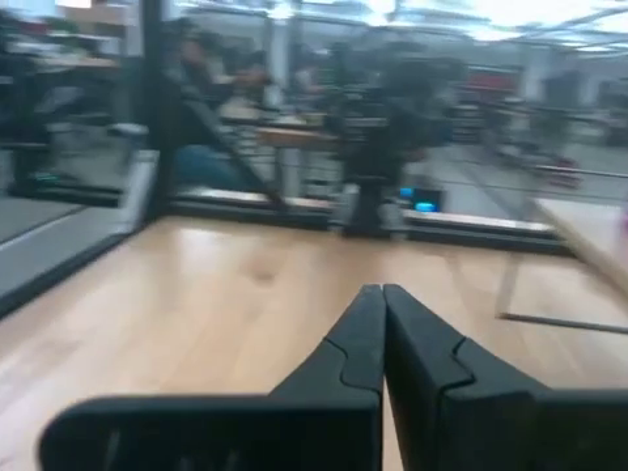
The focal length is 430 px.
Measured from the camera, the spot at pixel (x=73, y=267) is 0.535 m away.
The actual distance between the spot at pixel (x=56, y=343) and the spot at pixel (x=123, y=349) is close to 0.061 m.
The spot at pixel (x=73, y=267) and the spot at pixel (x=542, y=253) are 0.693 m apart.
The direct distance between the spot at pixel (x=377, y=68) and the spot at pixel (x=561, y=318) works out to 0.404 m.
Out of the spot at pixel (x=123, y=349) and the spot at pixel (x=542, y=253), closest to the camera is the spot at pixel (x=123, y=349).
